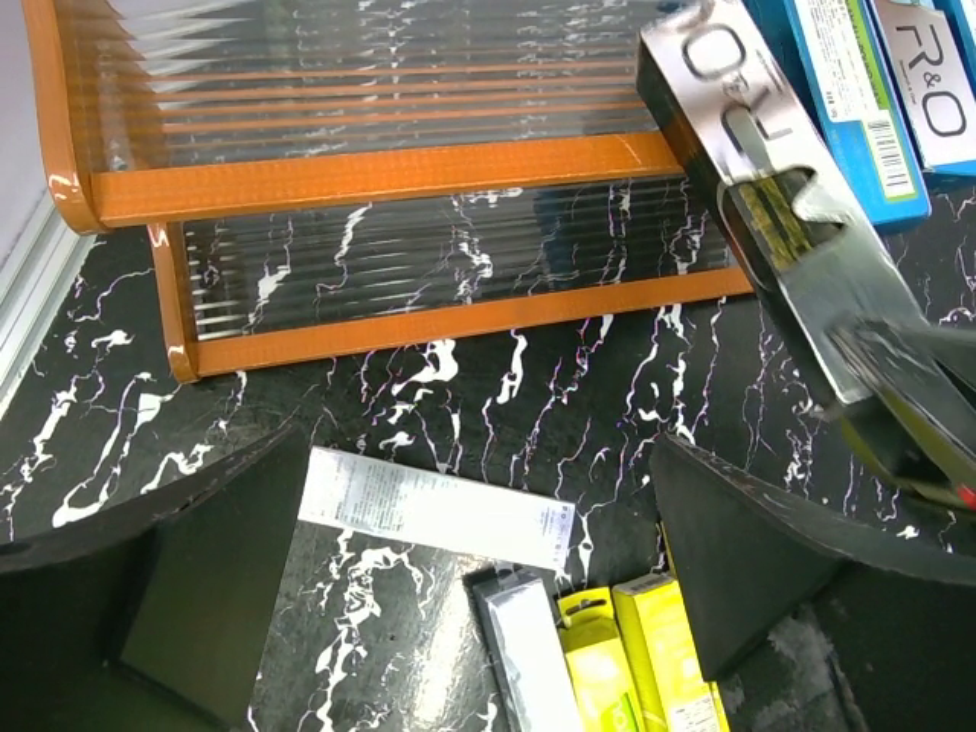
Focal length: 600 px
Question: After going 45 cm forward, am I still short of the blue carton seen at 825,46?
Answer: No.

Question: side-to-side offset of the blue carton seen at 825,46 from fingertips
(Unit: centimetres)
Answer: 16.2 cm right.

